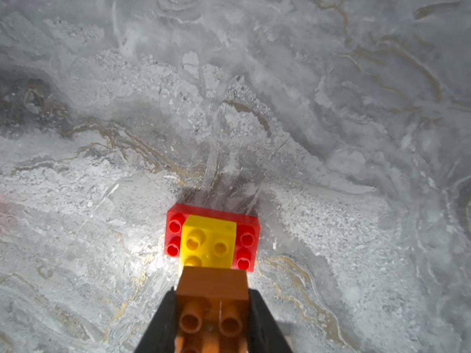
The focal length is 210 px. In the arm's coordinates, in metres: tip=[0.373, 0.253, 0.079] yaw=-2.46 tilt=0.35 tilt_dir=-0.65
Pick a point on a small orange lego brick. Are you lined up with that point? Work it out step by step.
Small orange lego brick: pixel (211, 292)
Going straight down, the gripper lands at: (215, 303)
Error right in the picture ≈ -0.002 m
Error up in the picture ≈ 0.010 m
Picture right, in the arm's axes = (cos(yaw), sin(yaw)) = (cos(-2.46), sin(-2.46)) = (-0.777, -0.630)
Picture up, in the arm's axes = (-sin(yaw), cos(yaw)) = (0.630, -0.777)
Move = error right × picture right + error up × picture up = -0.002 × (-0.777, -0.630) + 0.010 × (0.630, -0.777) = (0.008, -0.007) m
Goal = tip + move = (0.373, 0.253) + (0.008, -0.007) = (0.381, 0.246) m
Length of the move = √(0.008² + (-0.007)²) = 0.011 m
Lined up (within 0.02 m)? 0.011 < 0.02, so yes
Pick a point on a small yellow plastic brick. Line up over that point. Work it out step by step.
Small yellow plastic brick: pixel (207, 235)
Going straight down, the gripper lands at: (215, 303)
Error right in the picture ≈ -0.008 m
Error up in the picture ≈ 0.018 m
Picture right, in the arm's axes = (cos(yaw), sin(yaw)) = (cos(-2.46), sin(-2.46)) = (-0.777, -0.630)
Picture up, in the arm's axes = (-sin(yaw), cos(yaw)) = (0.630, -0.777)
Move = error right × picture right + error up × picture up = -0.008 × (-0.777, -0.630) + 0.018 × (0.630, -0.777) = (0.018, -0.009) m
Goal = tip + move = (0.373, 0.253) + (0.018, -0.009) = (0.391, 0.244) m
Length of the move = √(0.018² + (-0.009)²) = 0.02012 m
Lined up already (within 0.02 m)? 0.02012 ≥ 0.02, so no
